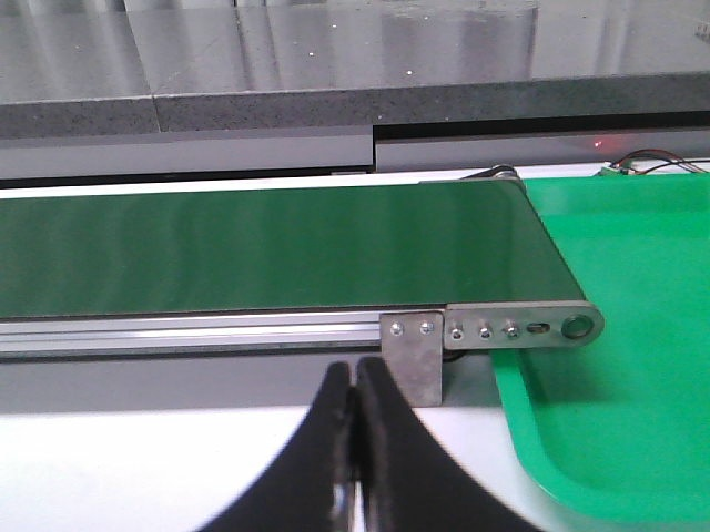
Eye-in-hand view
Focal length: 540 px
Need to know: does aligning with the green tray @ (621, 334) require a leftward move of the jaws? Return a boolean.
False
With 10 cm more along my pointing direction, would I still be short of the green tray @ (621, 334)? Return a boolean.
True
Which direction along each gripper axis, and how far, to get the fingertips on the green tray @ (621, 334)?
Right 17.1 cm; down 10.4 cm; forward 22.0 cm
